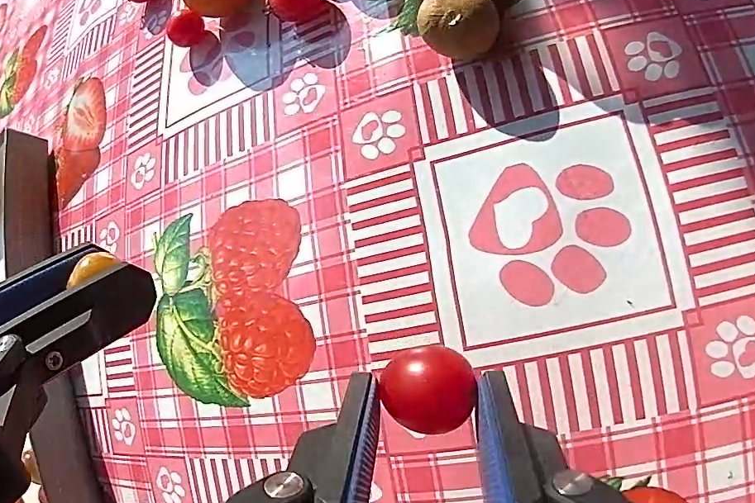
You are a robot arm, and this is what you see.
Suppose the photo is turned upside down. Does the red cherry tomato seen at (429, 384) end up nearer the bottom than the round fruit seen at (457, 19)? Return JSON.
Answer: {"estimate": "no"}
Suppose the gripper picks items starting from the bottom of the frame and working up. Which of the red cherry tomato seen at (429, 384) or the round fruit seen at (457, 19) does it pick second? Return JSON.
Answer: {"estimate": "the round fruit"}
